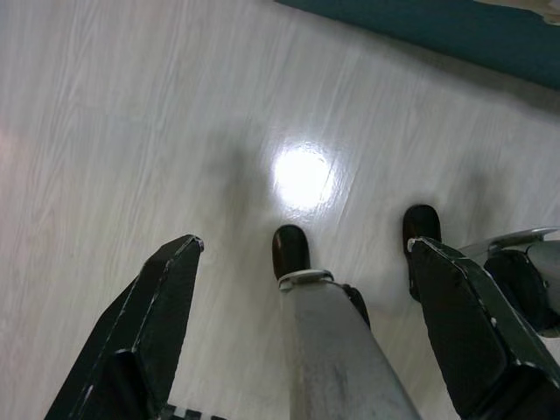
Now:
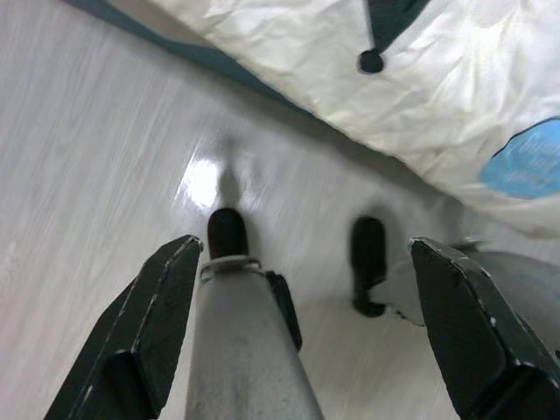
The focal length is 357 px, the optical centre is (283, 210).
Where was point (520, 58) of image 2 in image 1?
out of view
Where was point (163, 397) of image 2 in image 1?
on the gripper
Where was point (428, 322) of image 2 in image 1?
on the gripper
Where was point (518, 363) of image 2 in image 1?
on the gripper
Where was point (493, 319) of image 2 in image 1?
on the gripper
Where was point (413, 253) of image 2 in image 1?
on the gripper
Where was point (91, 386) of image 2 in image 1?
on the gripper
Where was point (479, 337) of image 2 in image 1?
on the gripper
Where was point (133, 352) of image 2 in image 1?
on the gripper
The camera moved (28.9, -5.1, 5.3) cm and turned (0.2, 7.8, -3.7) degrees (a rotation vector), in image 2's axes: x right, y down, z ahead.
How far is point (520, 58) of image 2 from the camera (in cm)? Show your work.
Match in image 1: out of view, so can't triangulate
Depth ≈ 23.2 cm
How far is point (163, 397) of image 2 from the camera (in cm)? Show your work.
Match in image 1: it moves with the camera, so can't triangulate
Depth ≈ 7.9 cm
